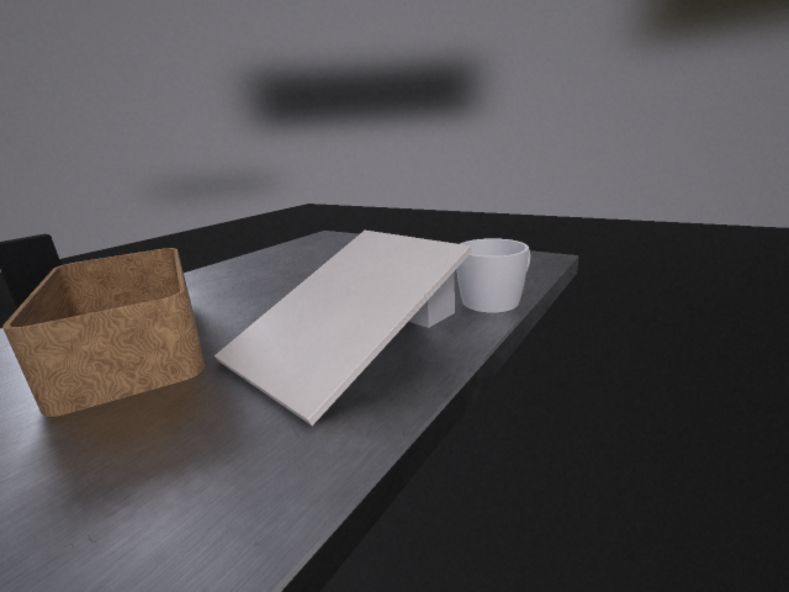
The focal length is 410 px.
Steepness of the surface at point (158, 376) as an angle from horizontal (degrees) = 90
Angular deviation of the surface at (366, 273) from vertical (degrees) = 69
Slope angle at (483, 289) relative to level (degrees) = 83
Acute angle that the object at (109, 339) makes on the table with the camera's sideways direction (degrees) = 62
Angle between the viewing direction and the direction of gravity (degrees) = 69
